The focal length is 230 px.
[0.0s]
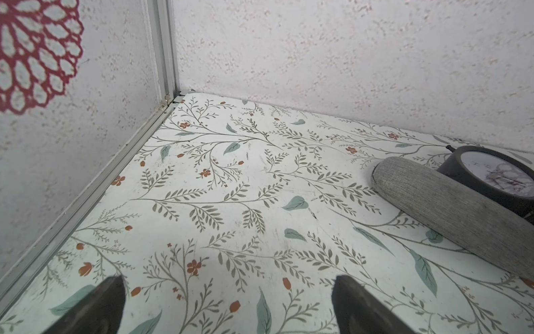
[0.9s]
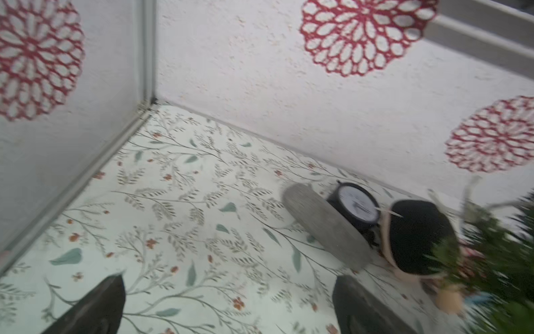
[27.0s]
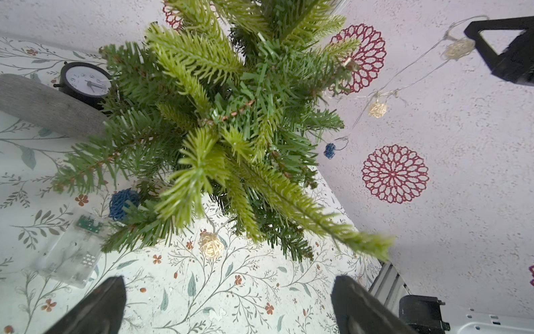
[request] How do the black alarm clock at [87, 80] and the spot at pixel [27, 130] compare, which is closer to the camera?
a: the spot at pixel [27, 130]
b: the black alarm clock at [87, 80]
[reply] a
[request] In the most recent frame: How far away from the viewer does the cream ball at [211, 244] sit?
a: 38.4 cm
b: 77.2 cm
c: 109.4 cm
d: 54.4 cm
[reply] a
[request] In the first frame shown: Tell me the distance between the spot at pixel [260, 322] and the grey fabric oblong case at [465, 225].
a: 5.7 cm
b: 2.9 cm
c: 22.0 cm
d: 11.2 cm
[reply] c
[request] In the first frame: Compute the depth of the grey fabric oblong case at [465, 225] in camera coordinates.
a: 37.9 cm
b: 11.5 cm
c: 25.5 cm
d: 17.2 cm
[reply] c
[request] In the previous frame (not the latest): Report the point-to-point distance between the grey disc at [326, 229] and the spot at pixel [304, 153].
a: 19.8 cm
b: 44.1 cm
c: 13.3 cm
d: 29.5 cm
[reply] a
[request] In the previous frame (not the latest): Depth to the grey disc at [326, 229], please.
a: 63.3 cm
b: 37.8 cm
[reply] b
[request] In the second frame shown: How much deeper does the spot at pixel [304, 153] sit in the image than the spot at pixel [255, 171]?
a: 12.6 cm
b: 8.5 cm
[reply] b
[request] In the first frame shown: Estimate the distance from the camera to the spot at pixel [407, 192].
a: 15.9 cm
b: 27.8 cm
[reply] b
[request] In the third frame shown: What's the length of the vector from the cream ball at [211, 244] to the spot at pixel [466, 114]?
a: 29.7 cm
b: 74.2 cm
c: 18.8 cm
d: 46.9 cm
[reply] b
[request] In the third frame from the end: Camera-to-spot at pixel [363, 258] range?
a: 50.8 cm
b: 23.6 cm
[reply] b
